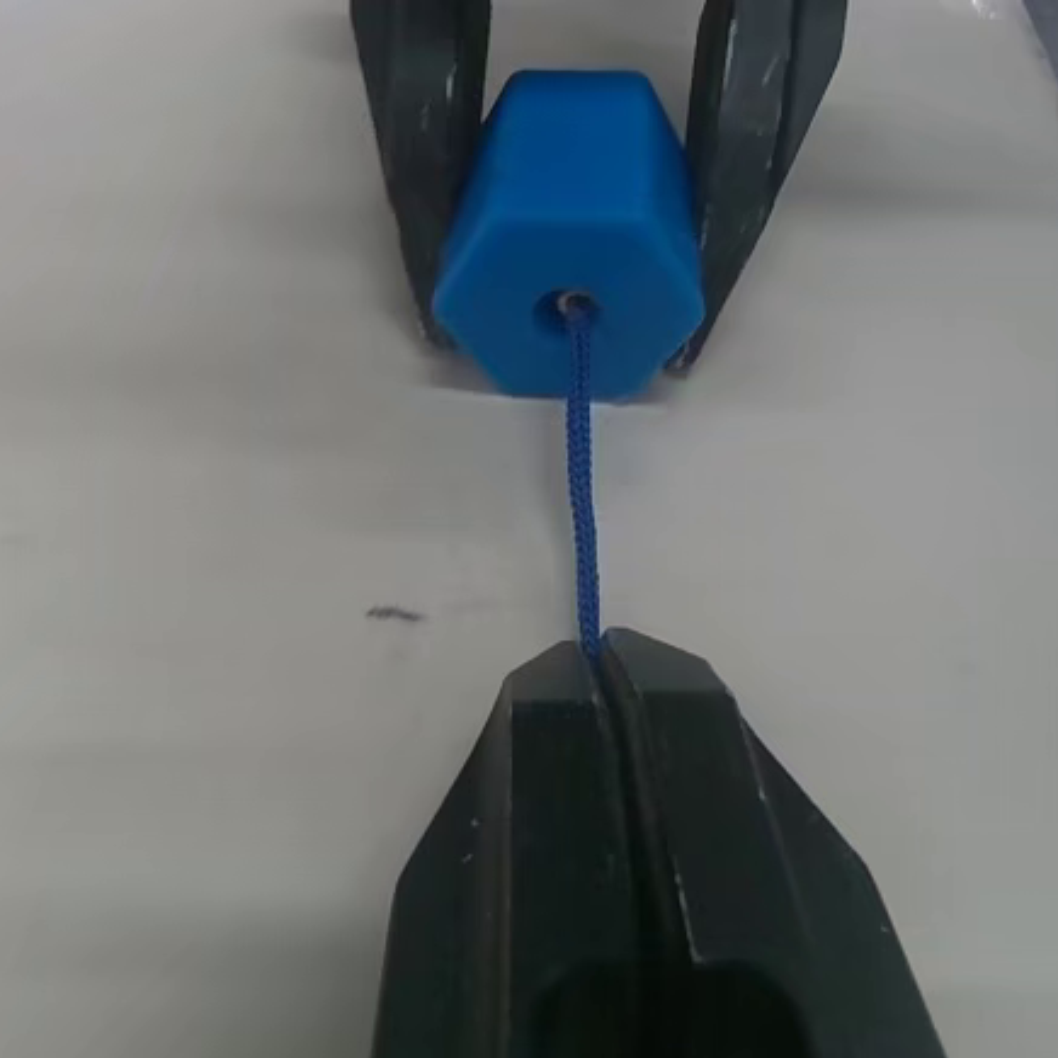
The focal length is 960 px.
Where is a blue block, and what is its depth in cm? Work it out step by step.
Location: (573, 205)
Opposite edges: (566, 393), (575, 72)
Span in the image = sqrt((575 - 566)^2 + (393 - 72)^2) = 321 px
Physical span: about 3.9 cm
Distance = focal length * physical span / span in the image = 960 * 3.9 / 321 = 11.7 cm
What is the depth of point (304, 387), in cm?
13.1
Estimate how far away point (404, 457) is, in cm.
12.6
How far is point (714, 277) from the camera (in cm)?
11.9
